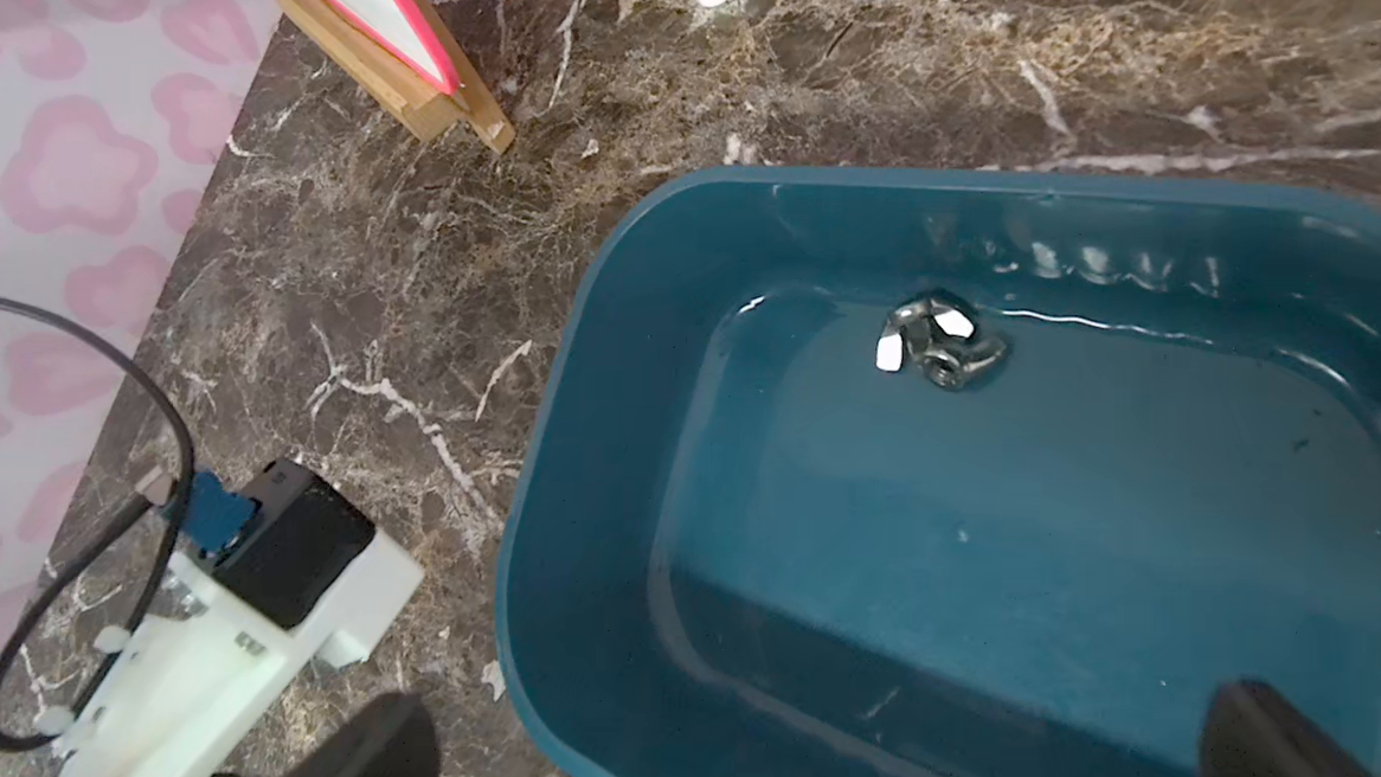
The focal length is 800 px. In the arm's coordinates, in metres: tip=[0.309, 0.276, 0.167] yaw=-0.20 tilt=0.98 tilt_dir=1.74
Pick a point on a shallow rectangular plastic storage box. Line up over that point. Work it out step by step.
Shallow rectangular plastic storage box: pixel (879, 616)
Spot straight below the gripper: (1071, 704)
Error right in the image ≈ -0.055 m
Error up in the image ≈ 0.021 m
Image right, in the arm's axes = (cos(yaw), sin(yaw)) = (cos(-0.20), sin(-0.20)) = (0.980, -0.199)
Image up, in the arm's axes = (-sin(yaw), cos(yaw)) = (0.199, 0.980)
Move = error right × image right + error up × image up = -0.055 × (0.980, -0.199) + 0.021 × (0.199, 0.980) = (-0.050, 0.032) m
New position = tip + move = (0.309, 0.276) + (-0.050, 0.032) = (0.259, 0.308) m
Length of the move = √((-0.050)² + 0.032²) = 0.059 m
Lined up before the move (within 0.02 m)? 0.059 ≥ 0.02, so no
